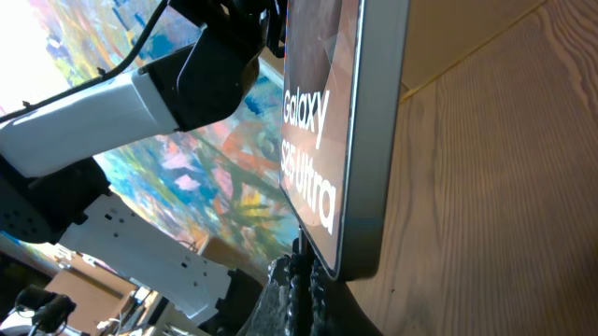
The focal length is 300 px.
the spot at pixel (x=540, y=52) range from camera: 17.7 inches.
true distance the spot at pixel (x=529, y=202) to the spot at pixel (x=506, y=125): 5.5 inches.
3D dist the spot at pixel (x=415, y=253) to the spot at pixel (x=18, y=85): 63.3 inches.
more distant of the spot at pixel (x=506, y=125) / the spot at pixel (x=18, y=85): The spot at pixel (x=18, y=85).
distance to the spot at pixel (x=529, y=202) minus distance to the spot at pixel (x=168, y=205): -51.4 inches.
